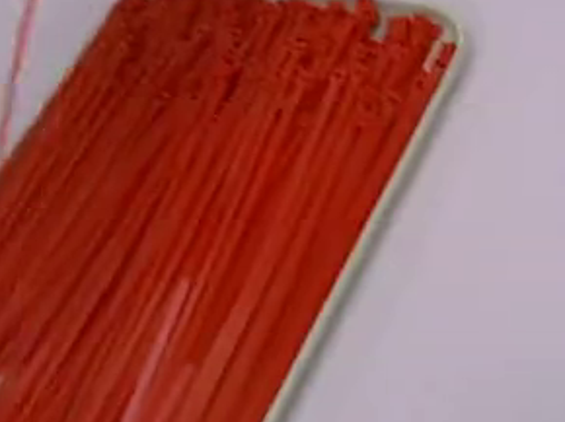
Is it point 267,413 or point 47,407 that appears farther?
point 47,407

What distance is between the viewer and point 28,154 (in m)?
0.498

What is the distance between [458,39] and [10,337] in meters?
0.300

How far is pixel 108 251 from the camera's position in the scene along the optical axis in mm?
432

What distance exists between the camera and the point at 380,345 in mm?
357

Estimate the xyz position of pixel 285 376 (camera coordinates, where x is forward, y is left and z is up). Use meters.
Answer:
(0.359, -0.001, -0.076)

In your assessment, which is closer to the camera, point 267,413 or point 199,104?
point 267,413

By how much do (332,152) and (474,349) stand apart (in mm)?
125

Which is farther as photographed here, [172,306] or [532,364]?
[172,306]

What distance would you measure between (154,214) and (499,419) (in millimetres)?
213

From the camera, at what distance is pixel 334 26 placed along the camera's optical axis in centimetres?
44.4

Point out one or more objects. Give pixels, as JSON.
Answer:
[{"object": "single cable tie", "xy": [30, 10]}]

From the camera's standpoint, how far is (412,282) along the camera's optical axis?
36.6 cm

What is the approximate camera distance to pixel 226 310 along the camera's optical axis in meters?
0.388

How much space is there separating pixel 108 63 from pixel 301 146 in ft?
0.560

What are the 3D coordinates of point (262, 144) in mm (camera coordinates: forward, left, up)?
(421, 11, 37)

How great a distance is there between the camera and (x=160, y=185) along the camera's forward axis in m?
0.440

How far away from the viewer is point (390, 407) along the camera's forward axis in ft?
1.121
